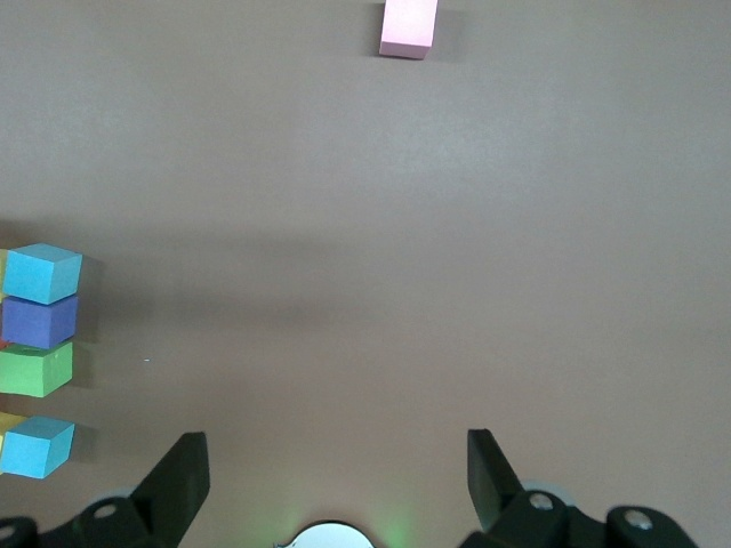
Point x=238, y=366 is 0.0 inches above the work surface.
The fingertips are 18.4 inches off the work surface.
